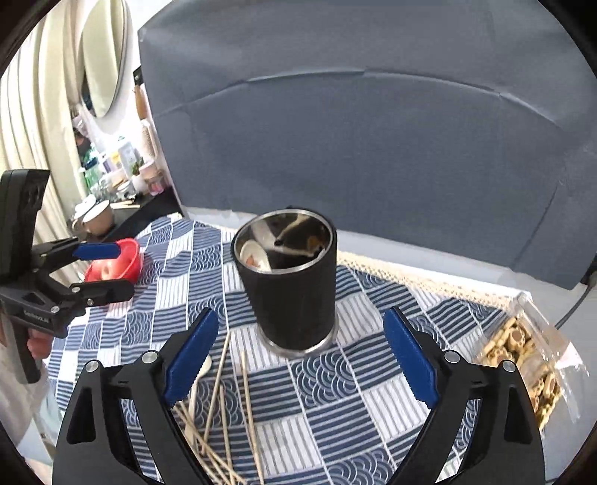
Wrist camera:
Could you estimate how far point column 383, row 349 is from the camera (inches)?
11
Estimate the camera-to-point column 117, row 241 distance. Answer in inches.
18
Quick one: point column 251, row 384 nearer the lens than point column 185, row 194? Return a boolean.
true
